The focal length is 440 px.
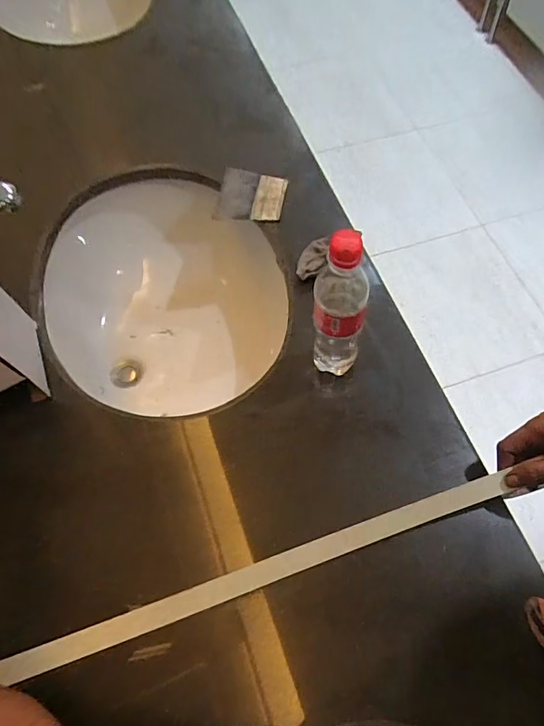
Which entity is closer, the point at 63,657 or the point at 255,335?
the point at 63,657

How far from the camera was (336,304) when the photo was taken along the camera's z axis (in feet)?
1.648

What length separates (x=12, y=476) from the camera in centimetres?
51.5

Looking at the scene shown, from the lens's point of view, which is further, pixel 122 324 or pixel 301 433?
pixel 122 324

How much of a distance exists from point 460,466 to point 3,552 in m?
0.515

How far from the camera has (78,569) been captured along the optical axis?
46.9cm

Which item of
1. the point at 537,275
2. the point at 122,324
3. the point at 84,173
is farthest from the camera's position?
the point at 537,275

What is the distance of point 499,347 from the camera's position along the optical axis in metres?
1.512

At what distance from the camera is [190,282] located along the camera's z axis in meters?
0.851

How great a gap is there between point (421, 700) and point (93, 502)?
41.7 centimetres

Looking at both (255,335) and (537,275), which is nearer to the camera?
(255,335)

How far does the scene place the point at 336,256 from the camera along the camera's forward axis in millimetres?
400

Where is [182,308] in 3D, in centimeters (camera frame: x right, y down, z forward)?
(-15.7, -8.7, 85.1)

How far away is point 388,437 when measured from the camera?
50.6 cm

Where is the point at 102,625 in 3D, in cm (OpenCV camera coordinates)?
(-16.9, 26.5, 41.7)

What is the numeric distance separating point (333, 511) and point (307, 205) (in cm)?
49.3

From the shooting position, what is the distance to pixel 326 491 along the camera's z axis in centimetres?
47.6

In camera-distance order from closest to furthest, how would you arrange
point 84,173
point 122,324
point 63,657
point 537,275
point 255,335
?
1. point 63,657
2. point 255,335
3. point 122,324
4. point 84,173
5. point 537,275

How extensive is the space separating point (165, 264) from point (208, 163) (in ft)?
0.864

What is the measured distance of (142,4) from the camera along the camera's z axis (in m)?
1.124

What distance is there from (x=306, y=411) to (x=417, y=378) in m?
0.151

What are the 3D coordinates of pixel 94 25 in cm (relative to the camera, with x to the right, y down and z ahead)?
(-38.1, -72.4, 117.4)

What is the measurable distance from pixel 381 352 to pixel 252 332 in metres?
0.256
